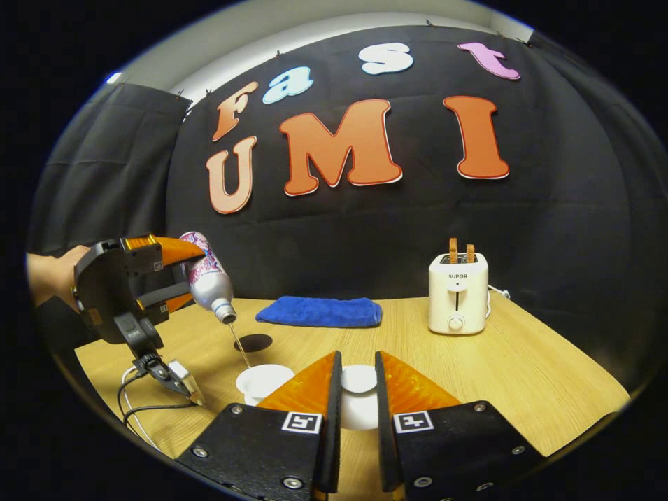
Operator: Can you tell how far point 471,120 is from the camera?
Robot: Approximately 41.0 centimetres.
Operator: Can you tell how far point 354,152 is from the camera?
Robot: Approximately 57.4 centimetres.
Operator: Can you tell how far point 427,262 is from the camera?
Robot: Approximately 56.6 centimetres.
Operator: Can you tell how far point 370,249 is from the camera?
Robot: Approximately 61.7 centimetres.
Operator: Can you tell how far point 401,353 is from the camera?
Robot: Approximately 34.3 centimetres.
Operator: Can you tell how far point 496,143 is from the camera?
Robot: Approximately 39.7 centimetres.
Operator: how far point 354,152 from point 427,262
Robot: Approximately 39.9 centimetres.
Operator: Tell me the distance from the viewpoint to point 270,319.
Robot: Approximately 56.3 centimetres.
